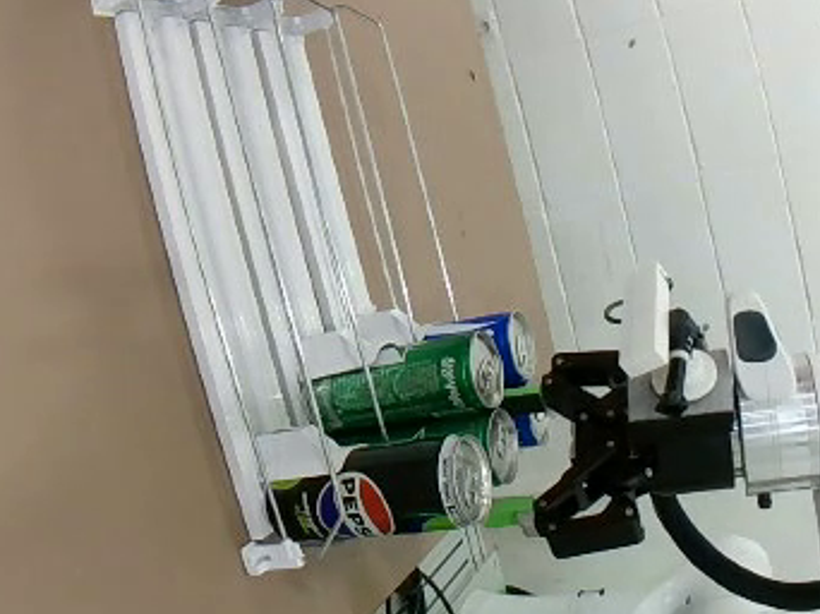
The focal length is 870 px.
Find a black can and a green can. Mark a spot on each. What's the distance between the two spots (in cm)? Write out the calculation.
Black can: at (392, 490), depth ~ 49.4 cm
Green can: at (444, 377), depth ~ 54.3 cm
Gap in the image plane ~ 7.3 cm
Depth gap = 54.3 - 49.4 = 4.9 cm
Total distance = sqrt(gap in the image plane**2 + depth gap**2) = sqrt(7.3**2 + 4.9**2) = 8.8 cm
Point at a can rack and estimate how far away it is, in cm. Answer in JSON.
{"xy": [240, 130], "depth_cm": 56.6}
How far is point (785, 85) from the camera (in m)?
1.77
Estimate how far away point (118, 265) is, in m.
0.46
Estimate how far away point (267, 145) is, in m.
0.59
